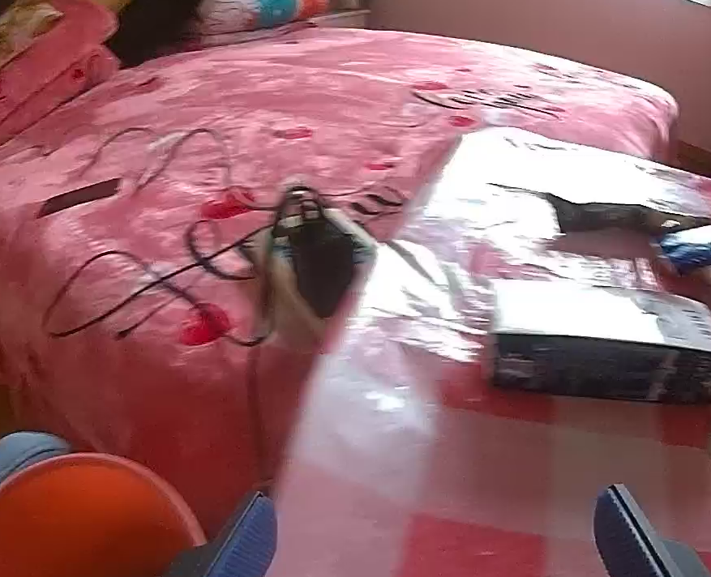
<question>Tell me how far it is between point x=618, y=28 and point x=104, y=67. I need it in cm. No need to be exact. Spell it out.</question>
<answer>Two hundred thirty-four centimetres</answer>
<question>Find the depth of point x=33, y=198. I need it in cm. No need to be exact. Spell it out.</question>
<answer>Seventy-five centimetres</answer>
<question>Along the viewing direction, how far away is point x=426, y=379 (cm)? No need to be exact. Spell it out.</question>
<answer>Twenty-four centimetres</answer>
